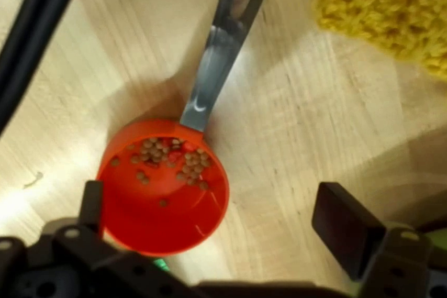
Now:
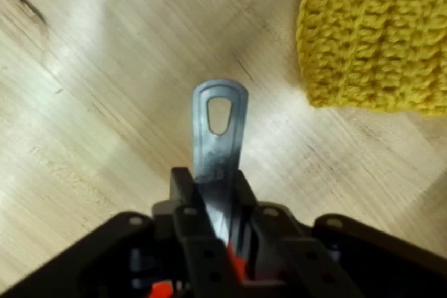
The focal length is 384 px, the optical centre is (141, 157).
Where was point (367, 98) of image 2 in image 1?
[386, 32]
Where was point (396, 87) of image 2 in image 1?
[424, 29]
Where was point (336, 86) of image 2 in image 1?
[359, 6]
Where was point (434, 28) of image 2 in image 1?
out of view
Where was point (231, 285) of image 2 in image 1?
on the gripper
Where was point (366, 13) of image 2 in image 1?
out of view
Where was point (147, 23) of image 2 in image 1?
out of view
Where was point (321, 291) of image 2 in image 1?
on the gripper
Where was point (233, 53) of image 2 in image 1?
out of view
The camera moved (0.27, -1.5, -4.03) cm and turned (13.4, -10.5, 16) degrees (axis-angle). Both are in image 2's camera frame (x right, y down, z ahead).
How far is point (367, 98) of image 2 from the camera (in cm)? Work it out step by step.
Match in image 1: (386, 32)
Lens distortion: small
Without the rotation = (386, 32) rotated by (-13.4, 10.5, -16) degrees = (438, 40)
Disparity in x = 438 - 367 = 71 px
Pixels from centre = 438 - 141 = 297 px
Depth = (focal length · move right - pixels from centre · move ahead) / disparity = (384 · 0.27 - 297 · (-4.03)) / 71 = (103.68 - (-1196.91)) / 71 = 1300.59 / 71 = 18.3 cm
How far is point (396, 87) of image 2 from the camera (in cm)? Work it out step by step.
Match in image 1: (424, 29)
Lens distortion: small
Without the rotation = (424, 29) rotated by (-13.4, 10.5, -16) degrees = (480, 23)
Disparity in x = 480 - 396 = 84 px
Pixels from centre = 480 - 141 = 339 px
Depth = (focal length · move right - pixels from centre · move ahead) / disparity = (384 · 0.27 - 339 · (-4.03)) / 84 = (103.68 - (-1366.17)) / 84 = 1469.85 / 84 = 17.5 cm
